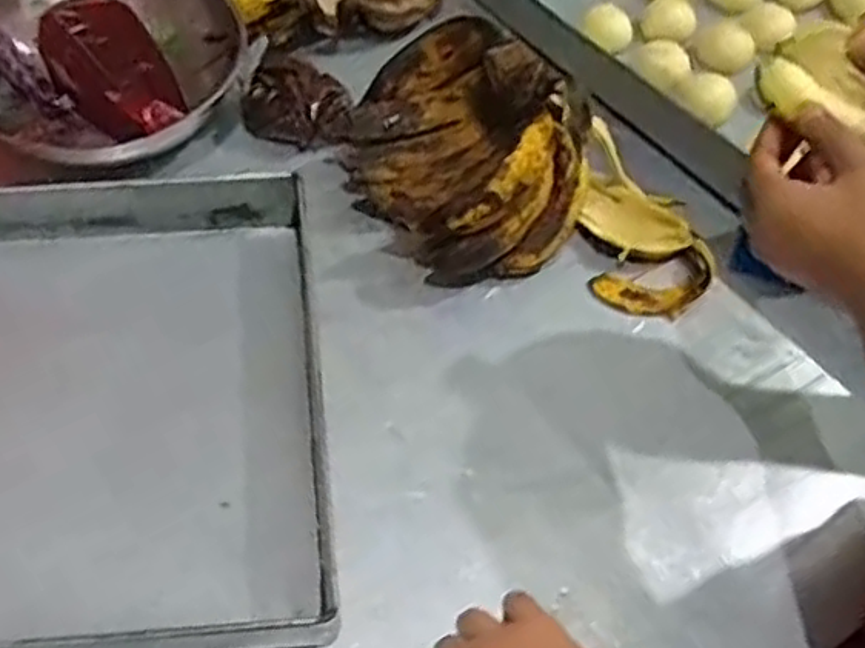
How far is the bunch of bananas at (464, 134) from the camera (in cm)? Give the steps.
Edge pixels: (461, 14), (461, 287)
Real span ≈ 21.1 cm
Span in the image = 287 - 14 = 273 px
Focal length ≈ 900 px
Distance from the camera = focal length × real span / span in the image = 900 × 21.1 / 273 = 69.6 cm
